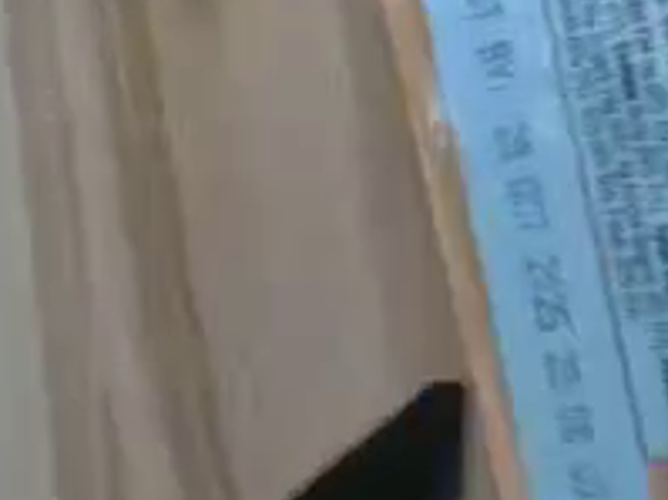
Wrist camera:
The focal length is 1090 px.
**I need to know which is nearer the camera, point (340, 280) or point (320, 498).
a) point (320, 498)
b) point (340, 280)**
a

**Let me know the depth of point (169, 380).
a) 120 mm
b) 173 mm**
b

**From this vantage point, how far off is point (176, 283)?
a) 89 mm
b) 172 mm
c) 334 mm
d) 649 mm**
b

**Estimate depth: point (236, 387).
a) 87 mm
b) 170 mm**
b

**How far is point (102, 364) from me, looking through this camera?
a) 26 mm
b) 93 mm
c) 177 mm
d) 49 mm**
c

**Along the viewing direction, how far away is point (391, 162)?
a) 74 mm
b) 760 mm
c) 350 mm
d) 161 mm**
d

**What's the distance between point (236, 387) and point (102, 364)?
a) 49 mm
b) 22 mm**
b

